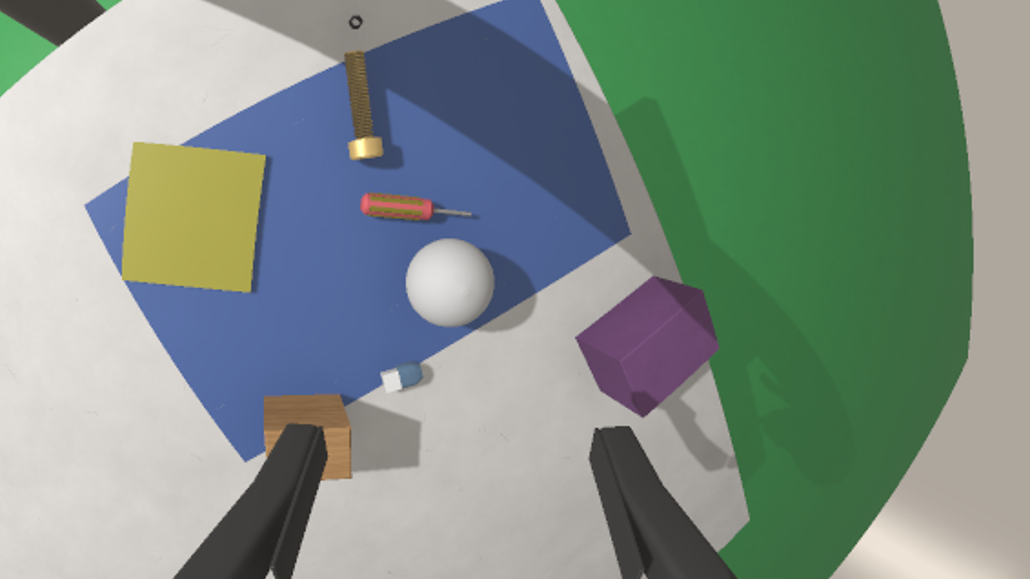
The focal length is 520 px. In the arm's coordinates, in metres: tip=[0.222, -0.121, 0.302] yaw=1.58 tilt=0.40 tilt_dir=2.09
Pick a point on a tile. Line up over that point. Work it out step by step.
Tile: at (191, 217)
Going straight down, the gripper lands at: (329, 261)
Offset right in the image ~ -0.103 m
Offset up in the image ~ 0.040 m
Image right, in the arm's axes = (cos(yaw), sin(yaw)) = (cos(1.58), sin(1.58)) = (-0.009, 1.000)
Image up, in the arm's axes = (-sin(yaw), cos(yaw)) = (-1.000, -0.009)
Move = offset right * image right + offset up * image up = -0.103 * (-0.009, 1.000) + 0.040 * (-1.000, -0.009) = (-0.039, -0.103) m
Target = tip + move = (0.222, -0.121) + (-0.039, -0.103) = (0.183, -0.224) m
Length of the move = sqrt((-0.039)**2 + (-0.103)**2) = 0.110 m
Already lined up (within 0.02 m)? 0.110 >= 0.02, so no
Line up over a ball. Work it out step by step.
Ball: at (450, 283)
Going straight down, the gripper lands at: (329, 261)
Offset right in the image ~ 0.076 m
Offset up in the image ~ -0.010 m
Image right, in the arm's axes = (cos(yaw), sin(yaw)) = (cos(1.58), sin(1.58)) = (-0.009, 1.000)
Image up, in the arm's axes = (-sin(yaw), cos(yaw)) = (-1.000, -0.009)
Move = offset right * image right + offset up * image up = 0.076 * (-0.009, 1.000) + (-0.010) * (-1.000, -0.009) = (0.009, 0.076) m
Target = tip + move = (0.222, -0.121) + (0.009, 0.076) = (0.231, -0.045) m
Length of the move = sqrt(0.009**2 + 0.076**2) = 0.077 m
Already lined up (within 0.02 m)? 0.077 >= 0.02, so no
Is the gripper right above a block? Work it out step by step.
Block: at (317, 414)
Going straight down, the gripper lands at: (329, 261)
Offset right in the image ~ -0.020 m
Offset up in the image ~ -0.108 m
Image right, in the arm's axes = (cos(yaw), sin(yaw)) = (cos(1.58), sin(1.58)) = (-0.009, 1.000)
Image up, in the arm's axes = (-sin(yaw), cos(yaw)) = (-1.000, -0.009)
Move = offset right * image right + offset up * image up = -0.020 * (-0.009, 1.000) + (-0.108) * (-1.000, -0.009) = (0.108, -0.019) m
Target = tip + move = (0.222, -0.121) + (0.108, -0.019) = (0.330, -0.140) m
Length of the move = sqrt(0.108**2 + (-0.019)**2) = 0.110 m
Lined up (within 0.02 m)? 0.110 >= 0.02, so no
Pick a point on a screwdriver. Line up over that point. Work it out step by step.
Screwdriver: at (401, 206)
Going straight down, the gripper lands at: (329, 261)
Offset right in the image ~ 0.053 m
Offset up in the image ~ 0.041 m
Image right, in the arm's axes = (cos(yaw), sin(yaw)) = (cos(1.58), sin(1.58)) = (-0.009, 1.000)
Image up, in the arm's axes = (-sin(yaw), cos(yaw)) = (-1.000, -0.009)
Move = offset right * image right + offset up * image up = 0.053 * (-0.009, 1.000) + 0.041 * (-1.000, -0.009) = (-0.041, 0.053) m
Target = tip + move = (0.222, -0.121) + (-0.041, 0.053) = (0.181, -0.068) m
Length of the move = sqrt((-0.041)**2 + 0.053**2) = 0.067 m
Already lined up (within 0.02 m)? 0.067 >= 0.02, so no
